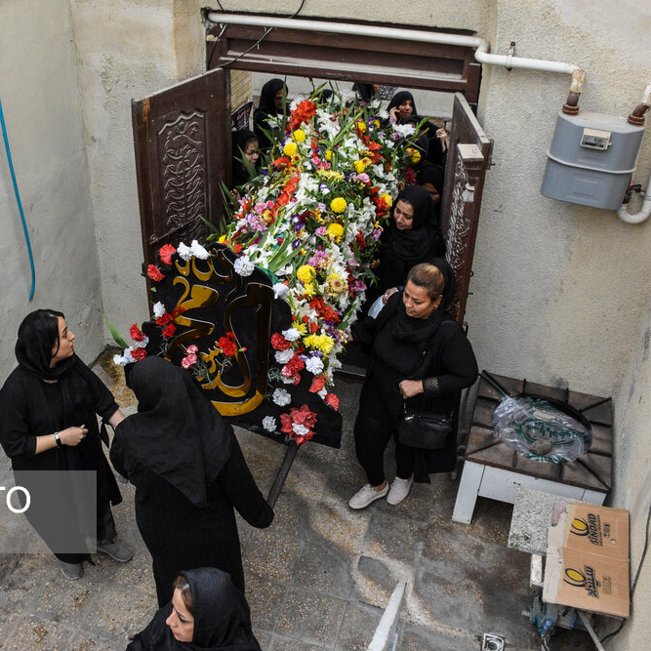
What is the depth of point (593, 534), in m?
3.40
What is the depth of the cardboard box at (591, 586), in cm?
317.2
